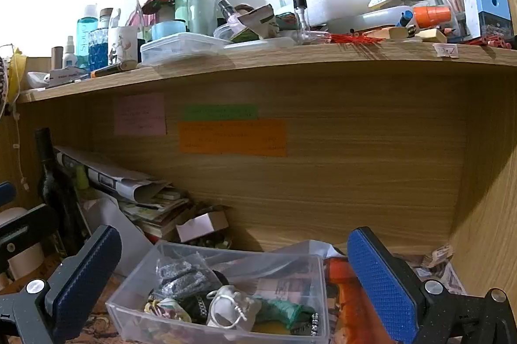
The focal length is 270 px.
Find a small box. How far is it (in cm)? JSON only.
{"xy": [210, 222], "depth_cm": 45.5}
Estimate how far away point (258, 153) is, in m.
0.47
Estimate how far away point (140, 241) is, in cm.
44.3
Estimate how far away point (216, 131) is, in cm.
49.0
